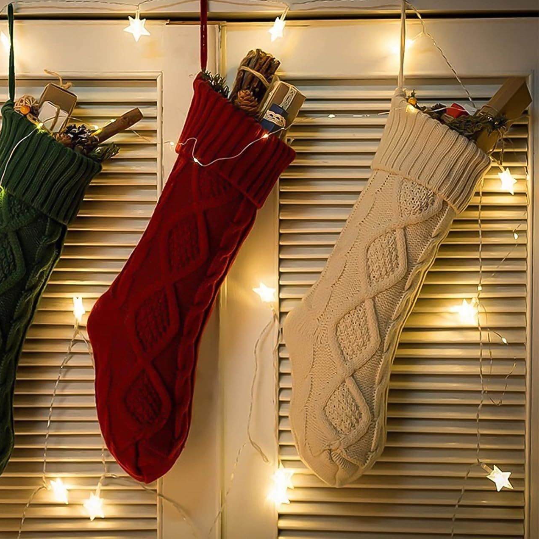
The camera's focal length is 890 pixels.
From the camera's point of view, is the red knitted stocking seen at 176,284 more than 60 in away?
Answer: No.
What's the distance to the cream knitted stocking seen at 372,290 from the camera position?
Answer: 38.6 in.
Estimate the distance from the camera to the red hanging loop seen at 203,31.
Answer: 40.9 in.
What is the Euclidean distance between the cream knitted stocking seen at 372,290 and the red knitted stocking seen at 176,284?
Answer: 8.5 in.
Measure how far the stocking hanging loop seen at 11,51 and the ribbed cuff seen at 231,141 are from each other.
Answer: 11.2 in.
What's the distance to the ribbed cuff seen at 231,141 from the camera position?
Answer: 38.8 in.
